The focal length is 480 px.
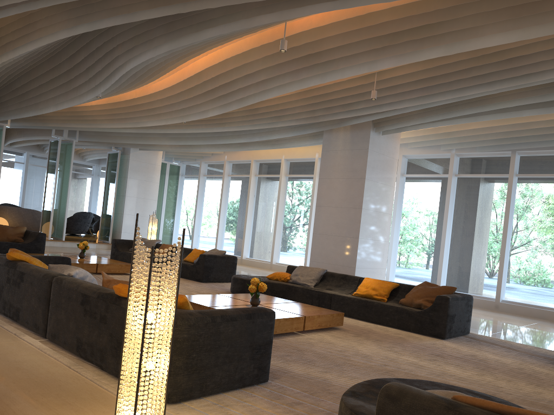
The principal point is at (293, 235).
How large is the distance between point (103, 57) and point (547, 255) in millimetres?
9435

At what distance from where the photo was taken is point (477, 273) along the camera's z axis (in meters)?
11.0

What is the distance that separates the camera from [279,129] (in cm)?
1167

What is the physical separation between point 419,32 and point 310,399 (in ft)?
14.7

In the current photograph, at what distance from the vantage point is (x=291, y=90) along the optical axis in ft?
25.7

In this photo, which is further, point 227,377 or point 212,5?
point 212,5

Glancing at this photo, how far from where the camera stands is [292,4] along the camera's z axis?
5139 millimetres

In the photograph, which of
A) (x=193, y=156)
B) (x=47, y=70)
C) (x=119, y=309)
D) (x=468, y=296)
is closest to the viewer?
(x=119, y=309)

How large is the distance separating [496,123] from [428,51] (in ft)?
15.1

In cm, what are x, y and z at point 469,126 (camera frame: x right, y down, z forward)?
(377, -232, 1027)

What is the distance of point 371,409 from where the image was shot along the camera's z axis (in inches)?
97.0

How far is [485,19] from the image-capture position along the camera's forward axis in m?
5.19

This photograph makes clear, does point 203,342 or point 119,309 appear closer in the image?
point 203,342

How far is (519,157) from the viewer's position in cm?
1057

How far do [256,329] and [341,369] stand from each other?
1.18m

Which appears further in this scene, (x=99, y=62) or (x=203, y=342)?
(x=99, y=62)

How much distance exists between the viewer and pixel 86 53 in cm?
817

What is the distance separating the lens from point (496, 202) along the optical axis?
35.5ft

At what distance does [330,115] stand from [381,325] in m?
4.47

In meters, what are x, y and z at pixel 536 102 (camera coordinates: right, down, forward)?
(3.59, -1.96, 7.07)

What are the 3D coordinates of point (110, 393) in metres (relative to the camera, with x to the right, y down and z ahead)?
(-1.21, 1.05, 3.18)

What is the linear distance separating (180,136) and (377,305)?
366 inches

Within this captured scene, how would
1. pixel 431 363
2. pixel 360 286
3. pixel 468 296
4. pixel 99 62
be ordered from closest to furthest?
pixel 431 363, pixel 468 296, pixel 360 286, pixel 99 62
